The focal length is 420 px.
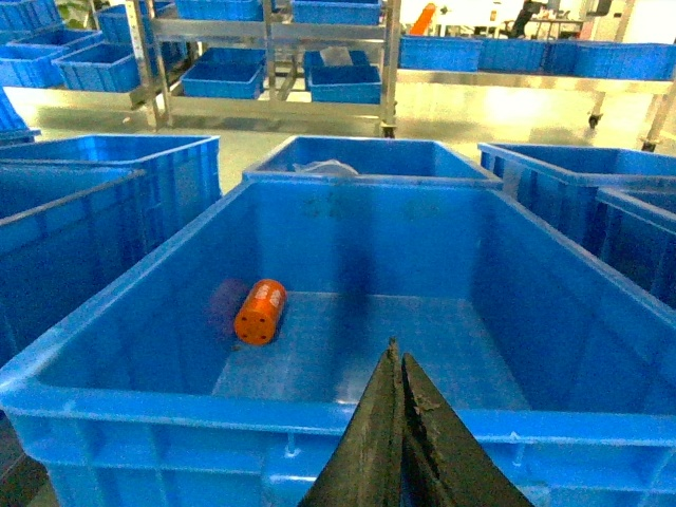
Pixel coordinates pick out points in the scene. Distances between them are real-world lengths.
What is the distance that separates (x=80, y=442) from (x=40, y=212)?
310 millimetres

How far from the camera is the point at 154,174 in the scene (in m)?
0.675

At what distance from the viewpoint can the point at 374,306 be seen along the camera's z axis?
1.828ft

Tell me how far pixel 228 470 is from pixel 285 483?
0.95 inches

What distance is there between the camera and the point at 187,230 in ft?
1.110

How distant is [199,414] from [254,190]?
41.3 cm

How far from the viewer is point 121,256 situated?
531 mm

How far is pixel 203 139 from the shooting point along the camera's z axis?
0.995m

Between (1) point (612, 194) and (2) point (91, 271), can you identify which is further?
(1) point (612, 194)

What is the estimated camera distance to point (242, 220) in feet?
1.589

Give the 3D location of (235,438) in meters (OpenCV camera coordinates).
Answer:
(-0.040, 0.065, 0.154)

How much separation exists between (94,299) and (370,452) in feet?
0.704

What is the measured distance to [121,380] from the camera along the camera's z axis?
0.764 ft

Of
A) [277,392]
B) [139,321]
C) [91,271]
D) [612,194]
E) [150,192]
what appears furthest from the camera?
[150,192]

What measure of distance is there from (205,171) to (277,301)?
53.1cm

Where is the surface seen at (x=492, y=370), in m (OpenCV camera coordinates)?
(0.155, 0.115, 0.445)

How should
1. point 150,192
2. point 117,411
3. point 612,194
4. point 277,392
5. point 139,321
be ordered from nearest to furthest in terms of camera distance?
point 117,411 → point 139,321 → point 277,392 → point 612,194 → point 150,192

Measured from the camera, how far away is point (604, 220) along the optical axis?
550 millimetres

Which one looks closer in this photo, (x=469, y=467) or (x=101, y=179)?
(x=469, y=467)

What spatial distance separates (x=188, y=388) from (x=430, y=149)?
804 millimetres

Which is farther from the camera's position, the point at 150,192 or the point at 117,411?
the point at 150,192

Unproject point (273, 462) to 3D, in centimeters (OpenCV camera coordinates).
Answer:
(-2.6, 7.2, 15.1)

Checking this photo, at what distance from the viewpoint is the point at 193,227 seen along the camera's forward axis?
1.141 feet
